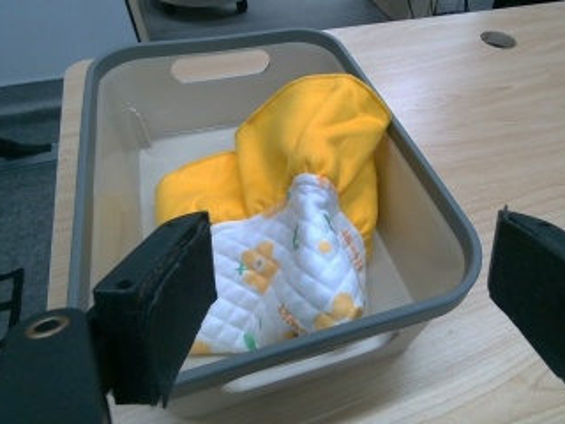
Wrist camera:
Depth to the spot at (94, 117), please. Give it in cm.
around 25.9cm
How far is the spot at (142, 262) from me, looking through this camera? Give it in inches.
around 2.9in
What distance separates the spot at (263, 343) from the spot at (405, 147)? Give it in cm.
around 14.7cm
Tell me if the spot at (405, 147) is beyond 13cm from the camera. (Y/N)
Y
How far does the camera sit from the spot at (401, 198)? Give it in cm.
around 24.9cm
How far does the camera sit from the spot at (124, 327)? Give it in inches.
around 2.6in
